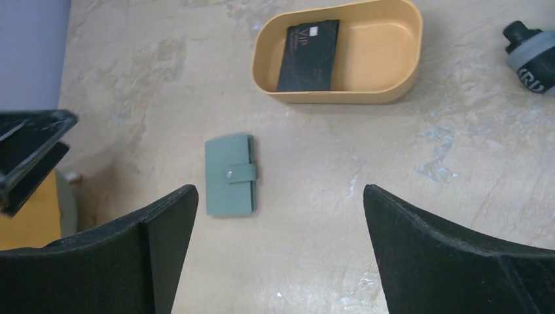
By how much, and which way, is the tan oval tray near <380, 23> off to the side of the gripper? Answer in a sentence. The left/right gap between the gripper fingers and the tan oval tray near <380, 23> measures 11.3 cm right.
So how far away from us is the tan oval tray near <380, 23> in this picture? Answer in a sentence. From the viewpoint of this photo, the tan oval tray near <380, 23> is 32.0 cm away.
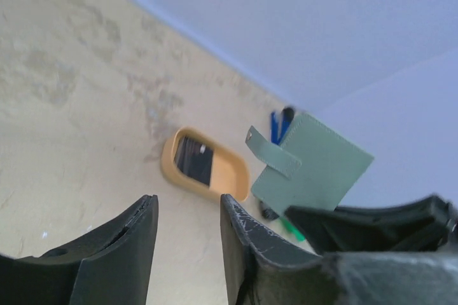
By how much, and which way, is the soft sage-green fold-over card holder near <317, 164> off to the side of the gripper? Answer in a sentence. The left/right gap between the gripper fingers and the soft sage-green fold-over card holder near <317, 164> measures 11.6 cm right.
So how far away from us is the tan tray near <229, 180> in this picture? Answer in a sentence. From the viewpoint of this photo, the tan tray near <229, 180> is 57.2 cm away.
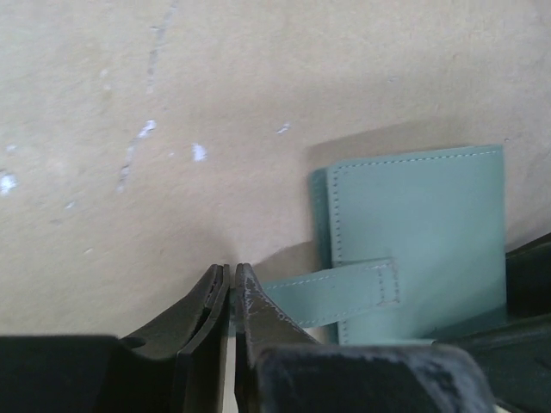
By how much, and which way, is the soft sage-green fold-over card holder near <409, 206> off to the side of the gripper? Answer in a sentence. The left/right gap between the gripper fingers and the soft sage-green fold-over card holder near <409, 206> measures 7.2 cm right.
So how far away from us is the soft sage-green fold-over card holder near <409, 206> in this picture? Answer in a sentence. From the viewpoint of this photo, the soft sage-green fold-over card holder near <409, 206> is 15.1 cm away.
